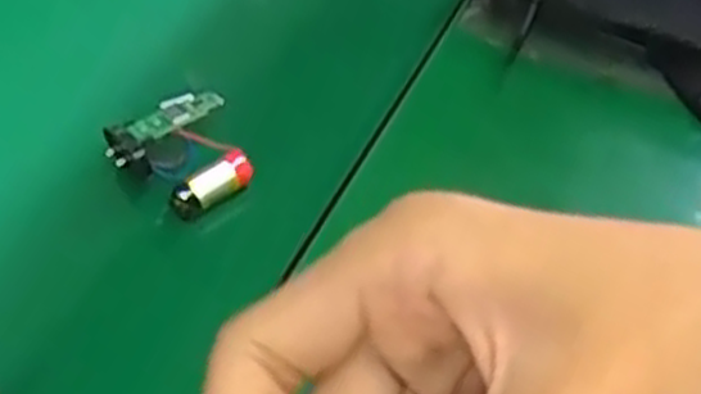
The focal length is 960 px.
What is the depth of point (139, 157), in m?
0.422
